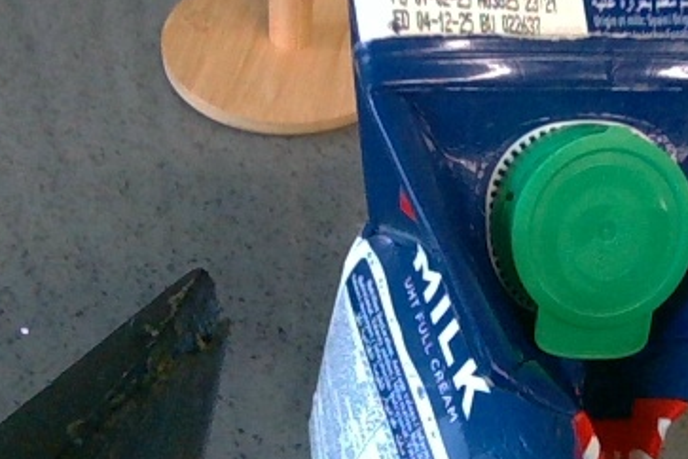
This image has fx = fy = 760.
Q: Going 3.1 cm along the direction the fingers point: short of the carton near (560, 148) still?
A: no
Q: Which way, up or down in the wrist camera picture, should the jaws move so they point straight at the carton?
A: up
